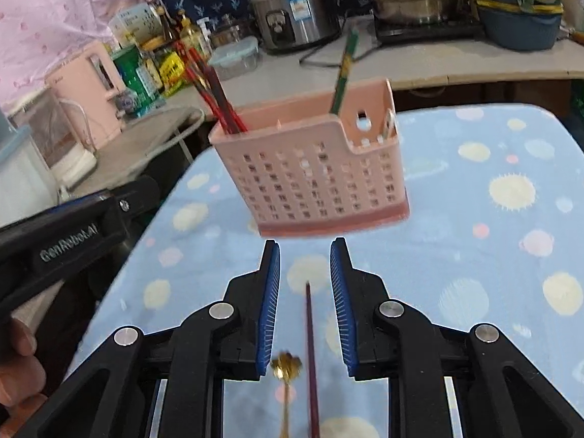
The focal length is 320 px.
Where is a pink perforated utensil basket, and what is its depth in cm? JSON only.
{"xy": [309, 171], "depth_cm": 31.2}
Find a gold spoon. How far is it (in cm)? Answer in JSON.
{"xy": [286, 366], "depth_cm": 23.6}
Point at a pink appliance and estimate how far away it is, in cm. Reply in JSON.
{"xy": [89, 84], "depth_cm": 60.6}
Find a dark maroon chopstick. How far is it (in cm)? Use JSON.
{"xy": [312, 364], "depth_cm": 23.9}
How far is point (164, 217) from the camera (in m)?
0.480
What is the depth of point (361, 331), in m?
0.071
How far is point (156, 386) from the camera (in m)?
0.061
